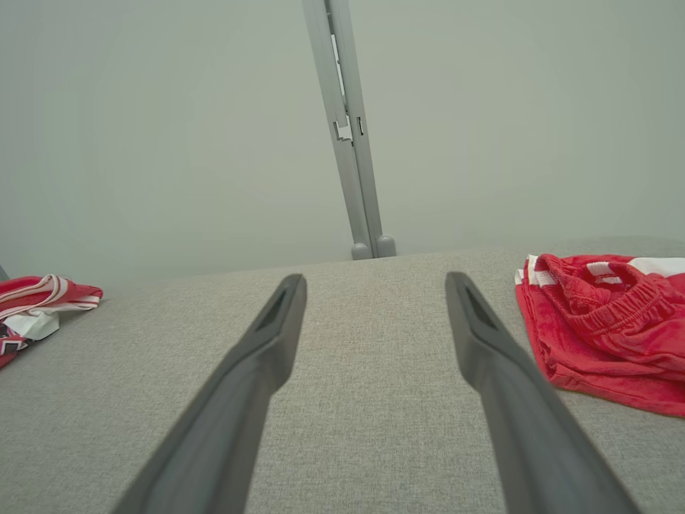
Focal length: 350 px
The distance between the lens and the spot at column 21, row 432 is 12 in.
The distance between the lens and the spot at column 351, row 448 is 9 in.
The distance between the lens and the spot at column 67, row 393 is 13 in.
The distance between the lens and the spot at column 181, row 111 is 27 in.
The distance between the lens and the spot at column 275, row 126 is 27 in.
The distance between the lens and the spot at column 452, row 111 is 25 in.
